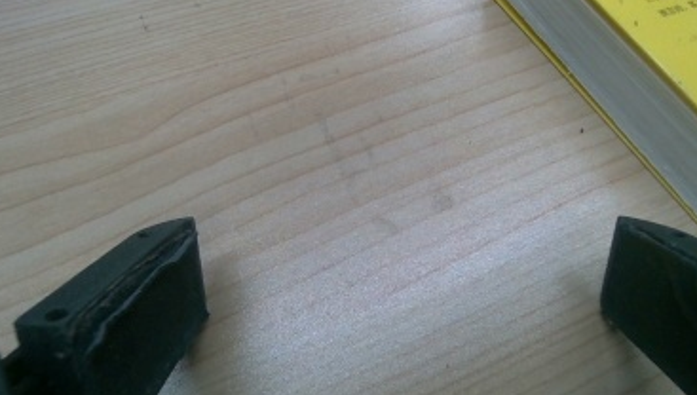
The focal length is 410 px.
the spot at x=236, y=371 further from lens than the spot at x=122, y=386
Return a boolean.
true

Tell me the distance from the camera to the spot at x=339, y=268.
about 10.3 centimetres

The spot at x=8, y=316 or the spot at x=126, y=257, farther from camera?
the spot at x=8, y=316

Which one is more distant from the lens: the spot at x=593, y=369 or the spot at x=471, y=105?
the spot at x=471, y=105

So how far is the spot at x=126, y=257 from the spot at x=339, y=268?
about 4.9 centimetres

